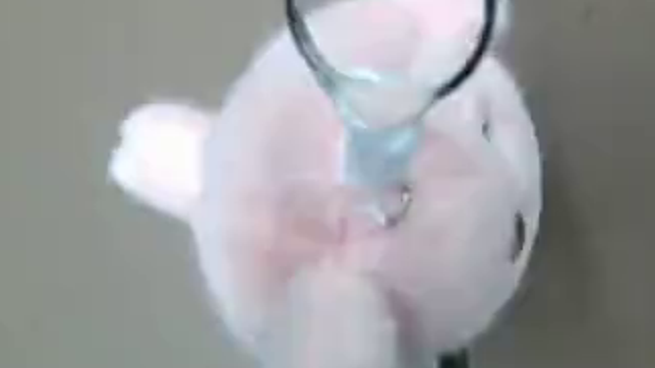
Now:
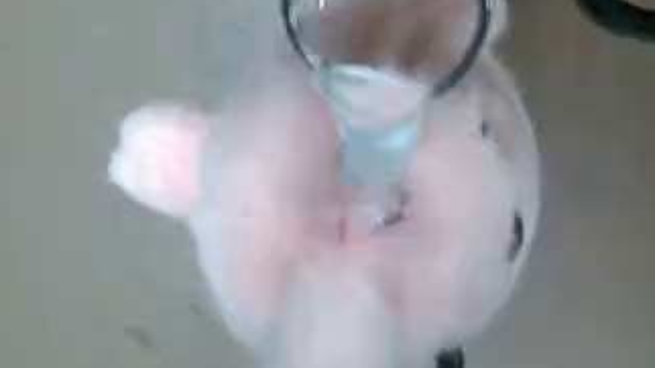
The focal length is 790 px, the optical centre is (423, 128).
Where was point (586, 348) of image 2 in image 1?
out of view
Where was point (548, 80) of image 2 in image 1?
out of view
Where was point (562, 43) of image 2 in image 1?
out of view
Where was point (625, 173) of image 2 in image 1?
out of view
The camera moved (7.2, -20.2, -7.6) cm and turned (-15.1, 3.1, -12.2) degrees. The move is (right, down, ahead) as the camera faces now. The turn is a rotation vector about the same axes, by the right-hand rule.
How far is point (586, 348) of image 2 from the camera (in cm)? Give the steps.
Same point in image 1: out of view, so can't triangulate
Estimated depth ~ 44.4 cm
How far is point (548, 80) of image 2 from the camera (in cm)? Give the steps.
Same point in image 1: out of view, so can't triangulate
Estimated depth ~ 41.9 cm
